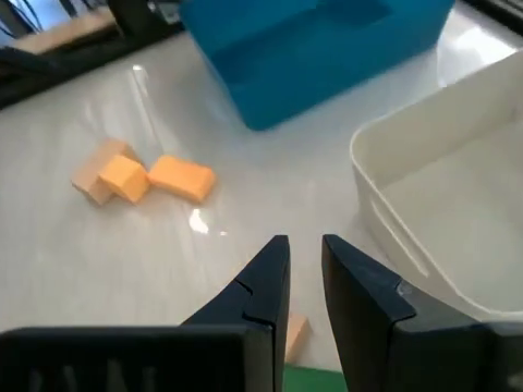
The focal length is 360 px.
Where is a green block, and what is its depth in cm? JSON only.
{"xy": [301, 375], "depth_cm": 21.8}
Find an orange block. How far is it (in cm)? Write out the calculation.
Position in the image: (122, 174)
Edges: (110, 161), (143, 194)
Size in the image = sqrt((143 - 110)^2 + (194 - 161)^2) = 47 px
True size ≈ 4.2 cm
Distance = focal length * true size / size in the image = 360 * 4.2 / 47 = 32.2 cm
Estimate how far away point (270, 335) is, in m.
0.058
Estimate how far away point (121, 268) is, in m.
0.298
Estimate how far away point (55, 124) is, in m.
0.423
